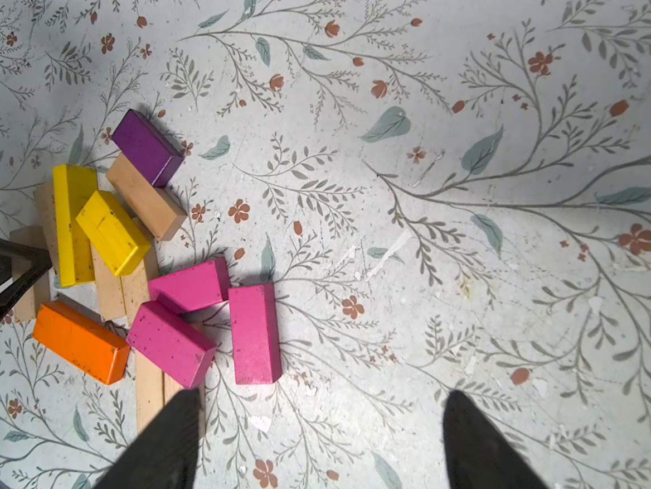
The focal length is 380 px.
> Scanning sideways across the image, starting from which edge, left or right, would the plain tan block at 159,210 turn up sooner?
left
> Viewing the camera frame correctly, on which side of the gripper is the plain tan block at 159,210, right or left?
left
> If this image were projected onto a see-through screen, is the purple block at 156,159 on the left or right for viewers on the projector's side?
left
